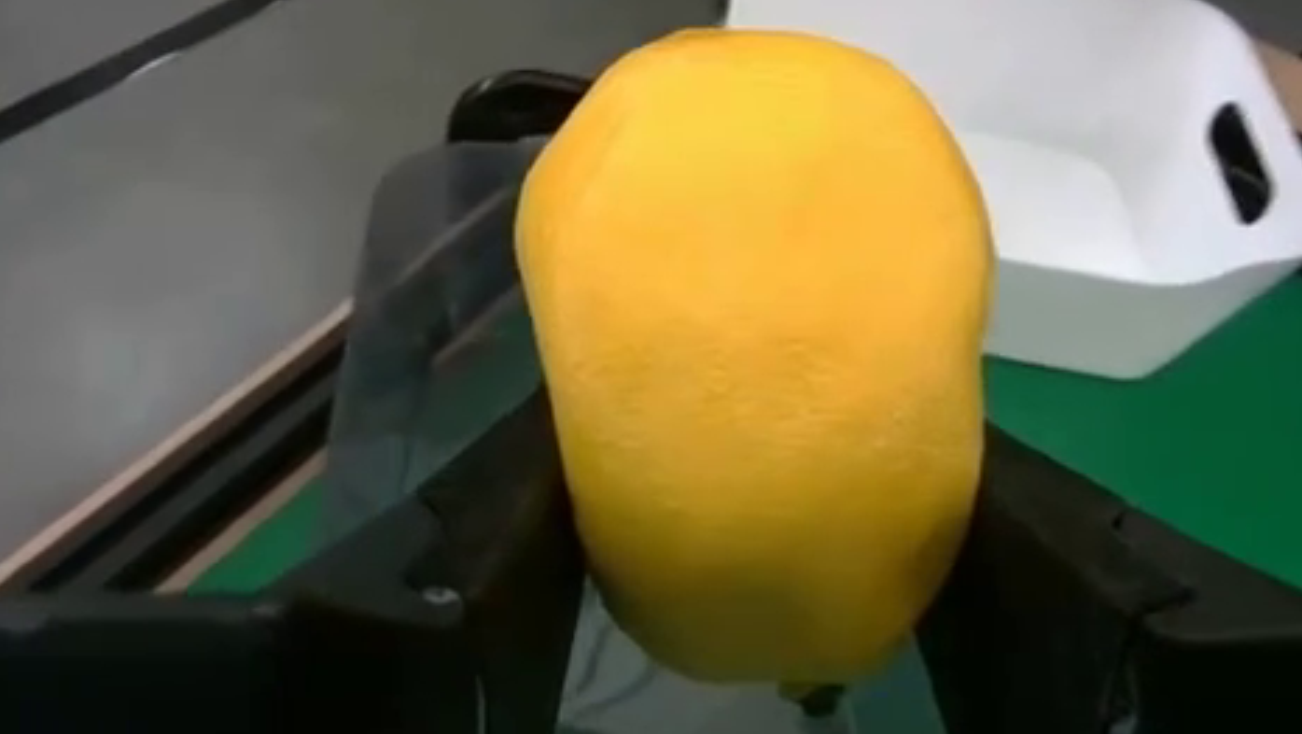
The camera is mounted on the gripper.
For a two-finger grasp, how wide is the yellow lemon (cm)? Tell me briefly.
Maybe 3.8 centimeters.
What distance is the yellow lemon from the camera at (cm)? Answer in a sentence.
It's roughly 7.3 centimeters from the lens.
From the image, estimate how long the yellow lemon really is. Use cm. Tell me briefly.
around 6.1 centimeters
